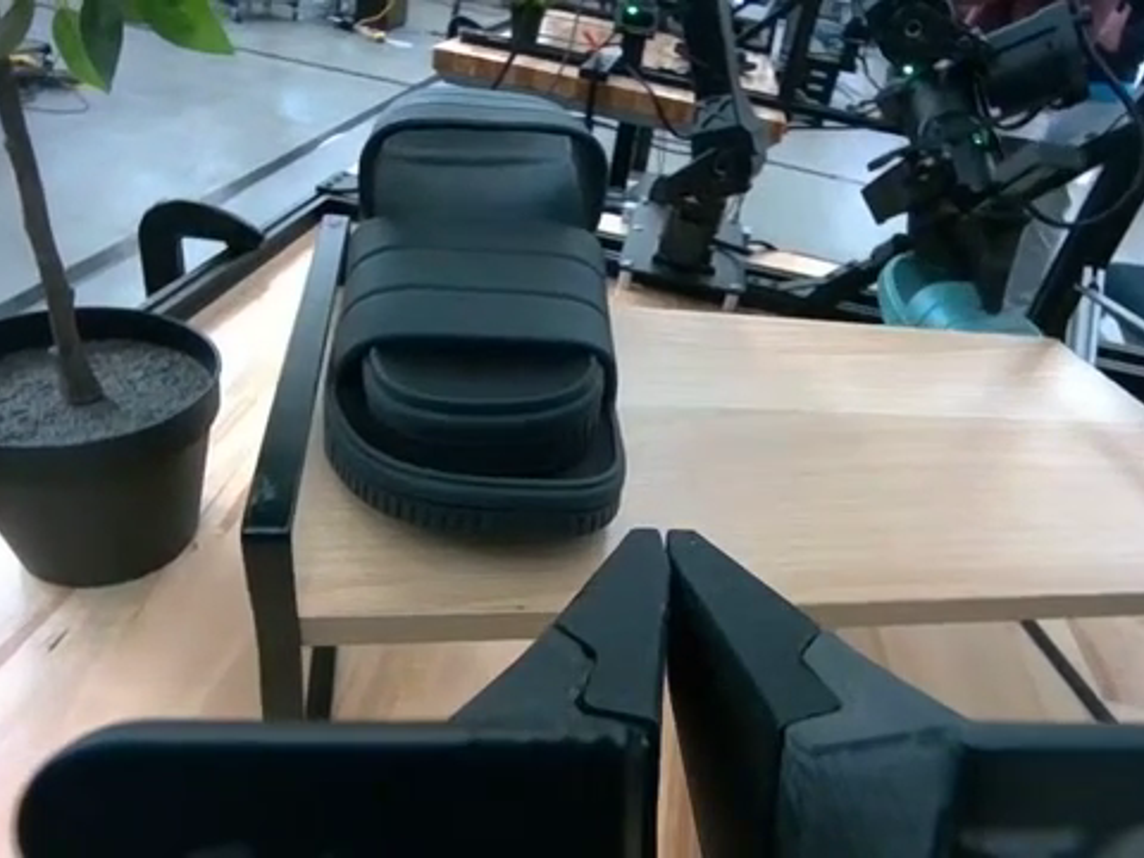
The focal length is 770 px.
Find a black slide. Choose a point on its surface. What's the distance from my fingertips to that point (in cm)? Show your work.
Where the fingertips would meet: pixel (677, 569), depth ≈ 11.0 cm
Black slide: pixel (470, 380), depth ≈ 22.4 cm
Ahead = object depth − fingertip depth = 22.4 − 11.0 = 11.4 cm
Right of the fingertips ≈ -4.9 cm
Down from the fingertips ≈ -3.5 cm
Straight-line distance = √(ahead² + right² + down²) = √(11.4² + (-4.9)² + (-3.5)²) = 12.9 cm
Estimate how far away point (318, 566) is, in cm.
20.6
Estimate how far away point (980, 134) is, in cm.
59.3
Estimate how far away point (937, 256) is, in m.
0.638
